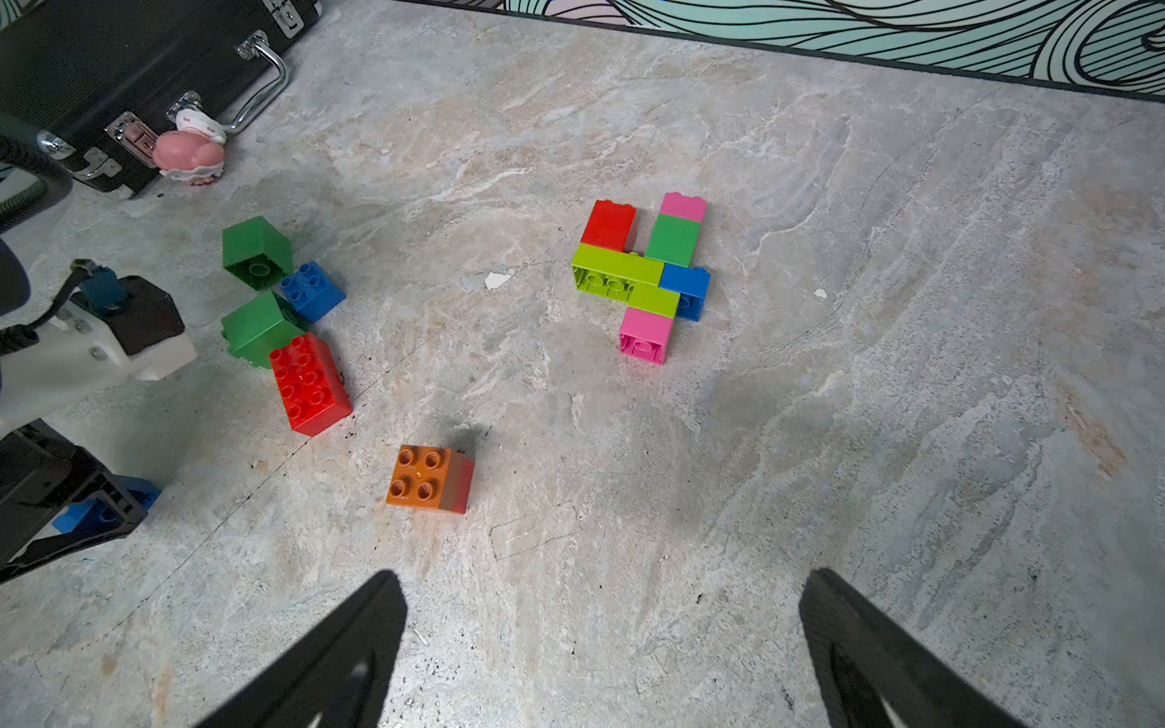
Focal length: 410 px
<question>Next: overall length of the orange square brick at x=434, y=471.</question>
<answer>~46 millimeters</answer>
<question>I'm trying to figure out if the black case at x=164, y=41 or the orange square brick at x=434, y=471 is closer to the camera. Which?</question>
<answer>The orange square brick</answer>
